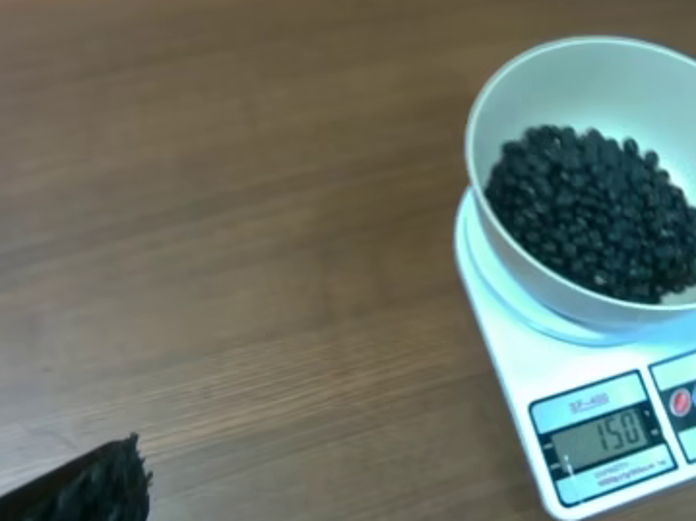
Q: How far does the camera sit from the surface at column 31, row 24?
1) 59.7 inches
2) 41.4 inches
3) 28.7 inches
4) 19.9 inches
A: 4)
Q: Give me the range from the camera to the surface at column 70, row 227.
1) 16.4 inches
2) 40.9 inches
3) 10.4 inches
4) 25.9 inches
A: 1)
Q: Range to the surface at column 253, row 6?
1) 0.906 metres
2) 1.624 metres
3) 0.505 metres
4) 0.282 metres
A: 3)
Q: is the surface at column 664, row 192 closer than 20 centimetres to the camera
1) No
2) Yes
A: 1)
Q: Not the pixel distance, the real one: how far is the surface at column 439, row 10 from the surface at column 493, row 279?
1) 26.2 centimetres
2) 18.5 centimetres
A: 1)
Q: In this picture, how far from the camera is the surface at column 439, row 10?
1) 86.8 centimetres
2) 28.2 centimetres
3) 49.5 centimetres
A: 3)
